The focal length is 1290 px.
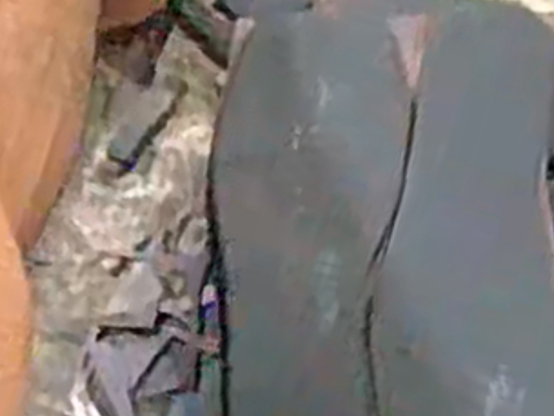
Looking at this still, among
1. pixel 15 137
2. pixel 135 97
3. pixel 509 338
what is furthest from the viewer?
pixel 135 97

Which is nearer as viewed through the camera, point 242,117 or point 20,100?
point 20,100

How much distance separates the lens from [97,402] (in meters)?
0.609

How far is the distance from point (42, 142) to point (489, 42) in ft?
0.932

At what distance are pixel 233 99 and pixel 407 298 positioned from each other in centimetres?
12.9

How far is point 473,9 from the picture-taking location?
614 mm

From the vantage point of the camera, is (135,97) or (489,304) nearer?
(489,304)

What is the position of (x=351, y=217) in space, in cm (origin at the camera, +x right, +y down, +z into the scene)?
(3.5, 0.4, 59.8)

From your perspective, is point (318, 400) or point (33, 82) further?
point (318, 400)

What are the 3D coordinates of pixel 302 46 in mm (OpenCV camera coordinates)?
(12, -78, 627)

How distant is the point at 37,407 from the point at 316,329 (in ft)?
0.457

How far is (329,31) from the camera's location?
628 mm

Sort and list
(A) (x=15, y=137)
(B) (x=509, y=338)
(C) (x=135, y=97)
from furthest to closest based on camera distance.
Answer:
(C) (x=135, y=97) > (B) (x=509, y=338) > (A) (x=15, y=137)

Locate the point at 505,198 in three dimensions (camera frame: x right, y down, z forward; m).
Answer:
(0.105, -0.004, 0.589)

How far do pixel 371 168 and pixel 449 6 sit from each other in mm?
88

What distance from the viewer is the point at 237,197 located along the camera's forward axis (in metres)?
0.607

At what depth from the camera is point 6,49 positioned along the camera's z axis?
15.13 inches

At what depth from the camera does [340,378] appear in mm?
577

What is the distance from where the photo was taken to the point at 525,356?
563 mm

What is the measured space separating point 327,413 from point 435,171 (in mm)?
122

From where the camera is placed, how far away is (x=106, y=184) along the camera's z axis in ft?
2.118

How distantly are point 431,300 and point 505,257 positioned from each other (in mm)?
39

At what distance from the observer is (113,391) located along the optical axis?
0.609 meters
